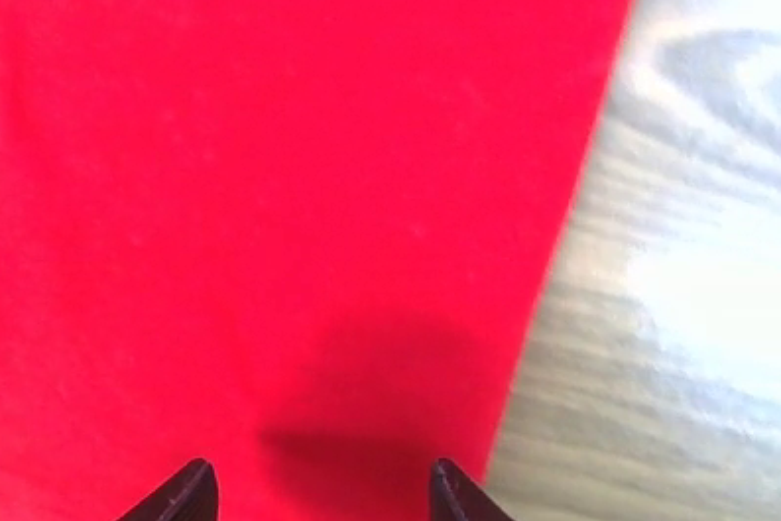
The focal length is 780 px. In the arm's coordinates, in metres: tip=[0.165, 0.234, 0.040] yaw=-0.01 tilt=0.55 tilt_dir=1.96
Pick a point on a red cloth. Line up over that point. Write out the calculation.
Red cloth: at (223, 199)
Where the gripper would land: (350, 421)
Offset right in the picture ≈ -0.026 m
Offset up in the picture ≈ 0.049 m
Picture right, in the arm's axes = (cos(yaw), sin(yaw)) = (cos(-0.01), sin(-0.01)) = (1.000, -0.010)
Picture up, in the arm's axes = (-sin(yaw), cos(yaw)) = (0.010, 1.000)
Move = offset right * picture right + offset up * picture up = -0.026 * (1.000, -0.010) + 0.049 * (0.010, 1.000) = (-0.026, 0.049) m
Goal = tip + move = (0.165, 0.234) + (-0.026, 0.049) = (0.139, 0.283) m
Length of the move = sqrt((-0.026)^2 + 0.049^2) = 0.055 m
Lined up to begin with (within 0.02 m)? 0.055 >= 0.02, so no
